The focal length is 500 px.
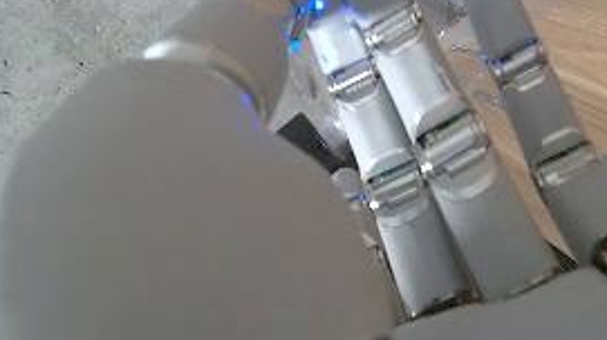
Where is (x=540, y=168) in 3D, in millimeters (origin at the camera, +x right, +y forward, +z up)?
(53, 105, 0)

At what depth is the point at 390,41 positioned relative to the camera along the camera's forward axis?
0.374ft

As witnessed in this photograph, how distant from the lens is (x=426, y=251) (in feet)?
0.35

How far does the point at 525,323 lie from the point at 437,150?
5.0 centimetres

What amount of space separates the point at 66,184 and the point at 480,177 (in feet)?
0.26

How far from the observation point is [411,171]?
0.376ft

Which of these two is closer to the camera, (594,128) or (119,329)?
(119,329)

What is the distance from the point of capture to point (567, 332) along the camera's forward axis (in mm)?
60

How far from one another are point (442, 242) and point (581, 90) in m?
0.27

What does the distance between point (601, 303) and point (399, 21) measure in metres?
0.07

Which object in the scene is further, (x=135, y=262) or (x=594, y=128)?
(x=594, y=128)

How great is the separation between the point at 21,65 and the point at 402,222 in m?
0.77

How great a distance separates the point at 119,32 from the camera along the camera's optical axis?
78.1 centimetres

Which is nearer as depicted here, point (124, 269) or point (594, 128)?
point (124, 269)

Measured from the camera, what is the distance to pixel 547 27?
304 mm

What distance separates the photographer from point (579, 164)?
9.9 centimetres

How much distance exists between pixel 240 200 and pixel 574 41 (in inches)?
11.78

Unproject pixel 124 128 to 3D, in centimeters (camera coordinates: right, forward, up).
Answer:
(-2.1, 6.3, 0.4)

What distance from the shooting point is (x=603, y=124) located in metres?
0.33

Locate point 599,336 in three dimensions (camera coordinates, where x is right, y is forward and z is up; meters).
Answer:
(0.038, 0.059, -0.020)

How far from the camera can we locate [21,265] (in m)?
0.05
